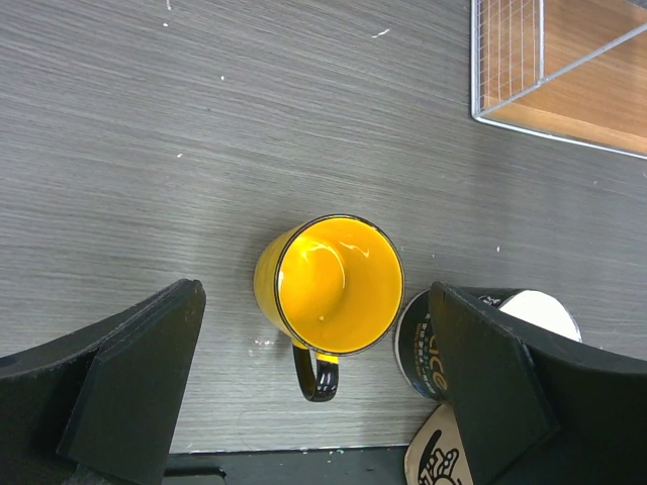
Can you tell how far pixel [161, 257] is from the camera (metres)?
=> 0.289 m
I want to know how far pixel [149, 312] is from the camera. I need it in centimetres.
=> 10.5 cm
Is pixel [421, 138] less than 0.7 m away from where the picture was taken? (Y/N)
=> Y
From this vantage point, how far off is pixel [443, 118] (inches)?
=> 15.3 in
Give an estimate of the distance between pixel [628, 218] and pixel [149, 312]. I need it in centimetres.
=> 56.2 cm
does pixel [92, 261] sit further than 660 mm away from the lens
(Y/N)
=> N
